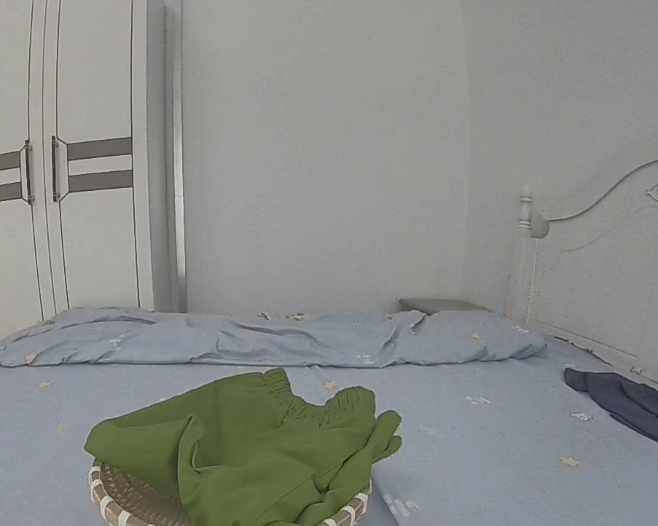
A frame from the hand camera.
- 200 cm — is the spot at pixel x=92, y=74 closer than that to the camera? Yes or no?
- yes
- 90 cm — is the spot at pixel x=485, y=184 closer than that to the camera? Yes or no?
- no
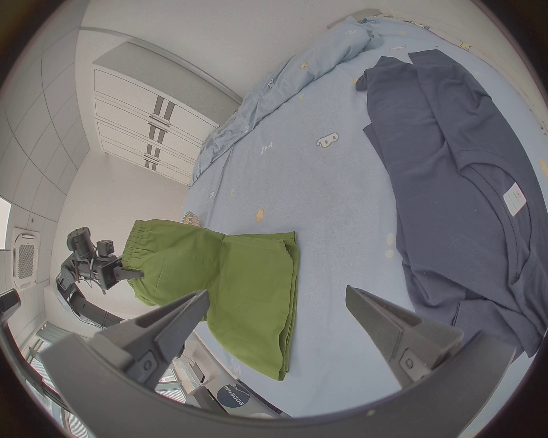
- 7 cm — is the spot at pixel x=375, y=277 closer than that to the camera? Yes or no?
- no
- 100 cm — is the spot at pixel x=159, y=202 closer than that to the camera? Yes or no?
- no
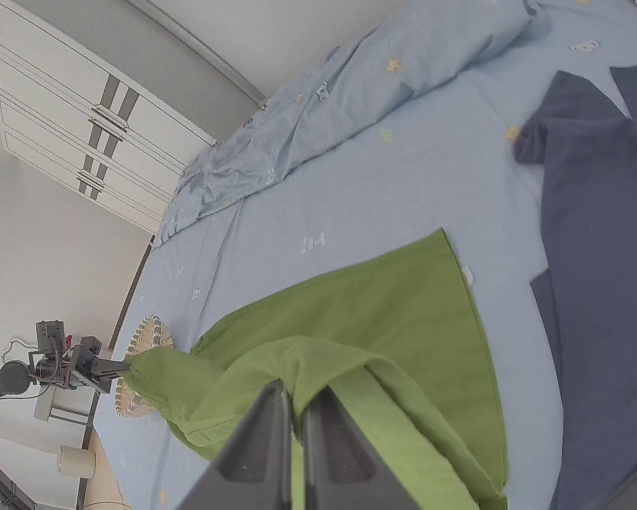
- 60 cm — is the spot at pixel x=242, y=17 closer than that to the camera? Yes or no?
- no
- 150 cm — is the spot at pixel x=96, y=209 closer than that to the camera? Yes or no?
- no
